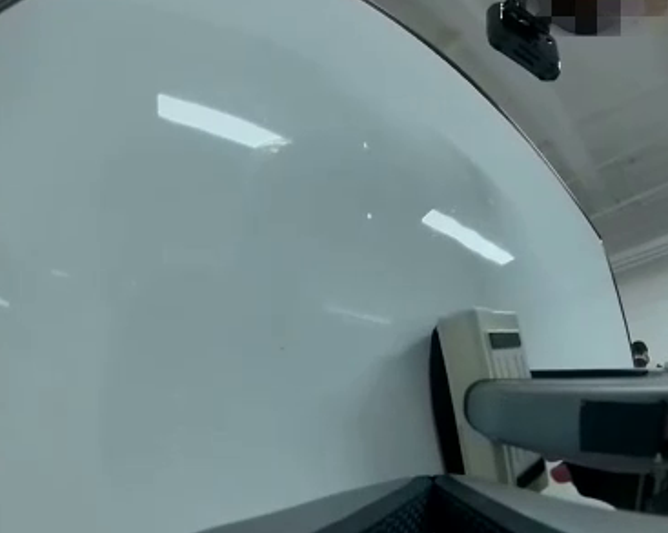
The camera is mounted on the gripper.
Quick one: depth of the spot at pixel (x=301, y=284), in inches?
5.8 inches
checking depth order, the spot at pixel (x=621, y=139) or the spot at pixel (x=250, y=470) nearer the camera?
the spot at pixel (x=250, y=470)
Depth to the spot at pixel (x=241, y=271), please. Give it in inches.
5.5 inches
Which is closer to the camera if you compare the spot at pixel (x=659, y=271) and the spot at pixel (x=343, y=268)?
the spot at pixel (x=343, y=268)
